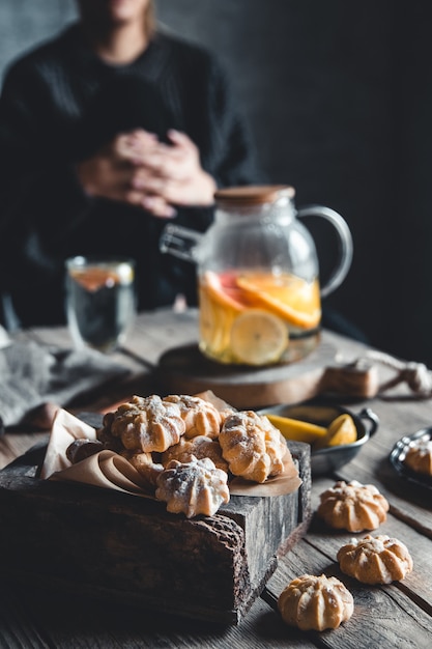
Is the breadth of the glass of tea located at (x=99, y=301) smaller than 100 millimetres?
Yes
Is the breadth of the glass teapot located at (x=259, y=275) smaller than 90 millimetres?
No
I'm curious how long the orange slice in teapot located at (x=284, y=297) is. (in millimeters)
Approximately 90 millimetres.
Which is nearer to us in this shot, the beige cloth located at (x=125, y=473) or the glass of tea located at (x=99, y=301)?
That would be the beige cloth.
